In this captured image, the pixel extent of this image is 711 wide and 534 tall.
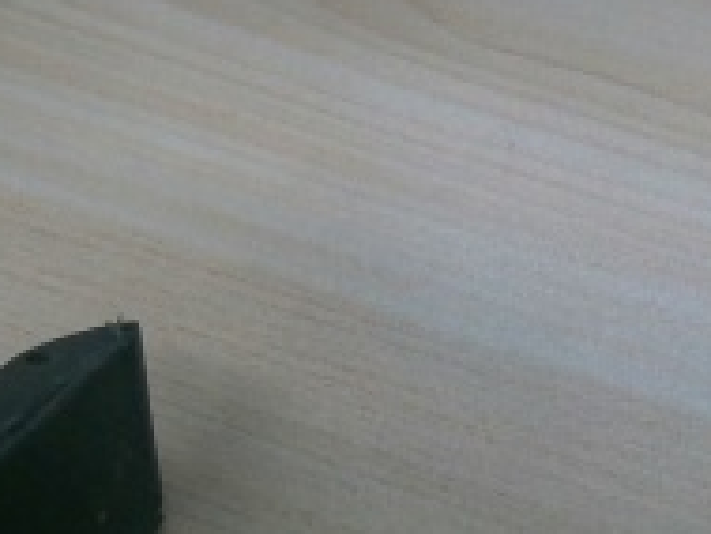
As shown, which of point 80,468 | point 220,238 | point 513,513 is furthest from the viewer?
point 220,238

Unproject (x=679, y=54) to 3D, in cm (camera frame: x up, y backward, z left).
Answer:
(3.4, -12.5, -5.1)

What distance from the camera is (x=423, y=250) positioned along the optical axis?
11.4cm

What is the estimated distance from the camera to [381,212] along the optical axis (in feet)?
0.39

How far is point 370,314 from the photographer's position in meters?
0.11

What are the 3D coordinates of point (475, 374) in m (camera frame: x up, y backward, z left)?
(-0.014, -0.104, -0.016)

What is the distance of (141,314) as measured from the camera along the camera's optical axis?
114 millimetres

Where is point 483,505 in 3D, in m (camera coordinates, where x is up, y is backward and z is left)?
(-0.028, -0.095, -0.015)

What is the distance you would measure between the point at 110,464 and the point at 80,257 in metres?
0.05

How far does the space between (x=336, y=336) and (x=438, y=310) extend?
0.01 m

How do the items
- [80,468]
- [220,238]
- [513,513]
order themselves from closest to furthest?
[80,468], [513,513], [220,238]

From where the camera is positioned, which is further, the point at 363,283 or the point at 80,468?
the point at 363,283

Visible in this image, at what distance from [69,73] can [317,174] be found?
0.148 ft

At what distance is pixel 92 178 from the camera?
126 mm

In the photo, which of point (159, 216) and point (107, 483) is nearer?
point (107, 483)

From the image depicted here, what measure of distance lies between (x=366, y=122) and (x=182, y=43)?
34 mm

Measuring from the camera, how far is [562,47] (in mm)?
128

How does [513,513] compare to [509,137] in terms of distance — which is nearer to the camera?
[513,513]

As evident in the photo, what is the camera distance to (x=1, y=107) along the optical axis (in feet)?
0.44

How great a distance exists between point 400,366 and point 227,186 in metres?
0.04

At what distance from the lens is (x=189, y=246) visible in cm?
11.8

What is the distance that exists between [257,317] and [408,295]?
0.02 meters

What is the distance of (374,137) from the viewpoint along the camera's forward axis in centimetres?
12.4
